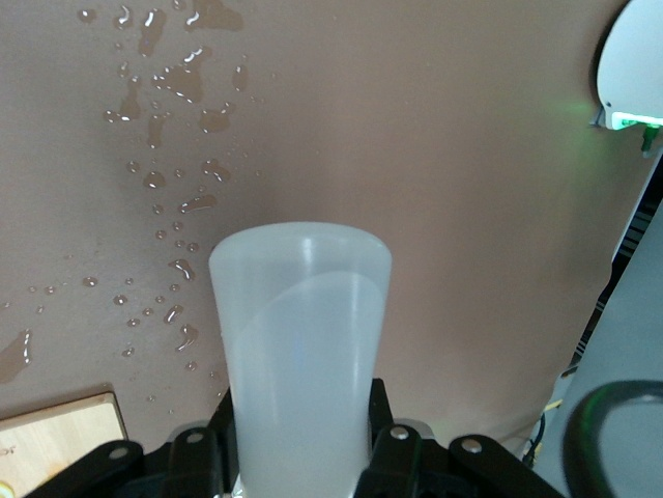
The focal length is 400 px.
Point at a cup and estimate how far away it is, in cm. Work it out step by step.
Location: (300, 287)
Edge pixels: (226, 360), (375, 360)
Size in pixels = 375 - 226 = 149 px
Actual size: about 5.0 cm
Distance from the camera = focal length * actual size / size in pixels = 400 * 5.0 / 149 = 13.4 cm
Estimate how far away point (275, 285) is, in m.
0.123
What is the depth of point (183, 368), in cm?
43.9
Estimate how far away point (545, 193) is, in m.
0.563
